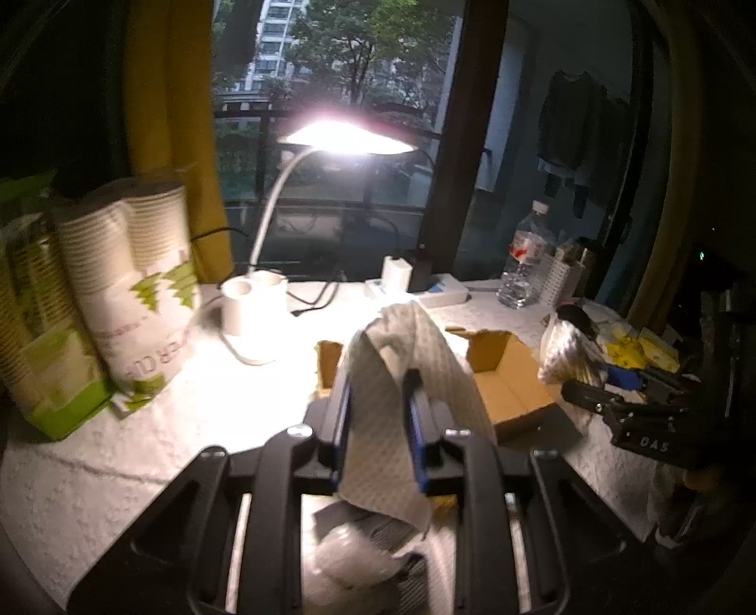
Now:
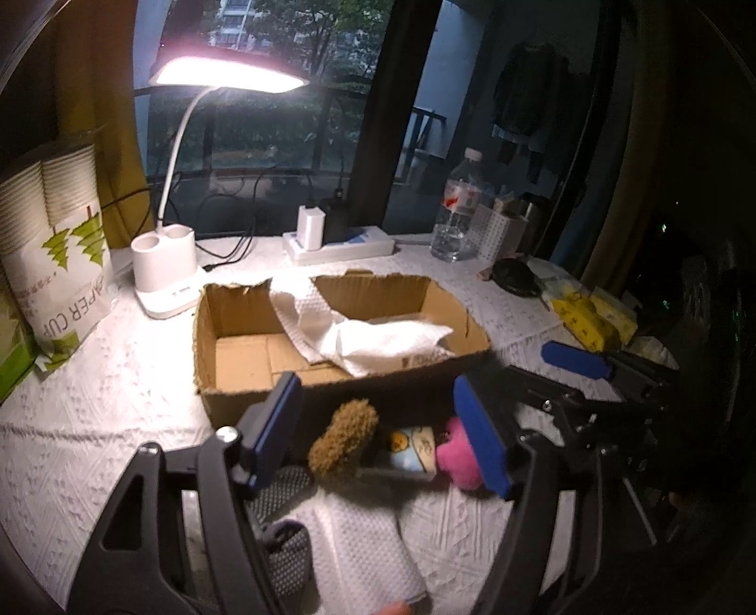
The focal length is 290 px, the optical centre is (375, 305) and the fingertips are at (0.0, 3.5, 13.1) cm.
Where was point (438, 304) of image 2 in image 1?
[516, 357]
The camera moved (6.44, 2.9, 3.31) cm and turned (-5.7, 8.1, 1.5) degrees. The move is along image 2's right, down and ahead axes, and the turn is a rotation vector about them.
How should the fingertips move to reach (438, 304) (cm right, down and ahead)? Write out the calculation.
Same point in image 1: (516, 357)
Lens distortion: too large to triangulate
Estimated depth ~ 34.2 cm
Right of the camera = (x - centre x) * depth / focal length = (438 - 375) * 34.2 / 290 = 7.4 cm
Down from the camera = (y - centre y) * depth / focal length = (304 - 305) * 34.2 / 290 = -0.1 cm
Offset = (right, down, depth) - fingertips = (7.4, -0.1, 34.2) - (0.0, 3.5, 13.1) = (7.4, -3.6, 21.1) cm
Between the fingers? no
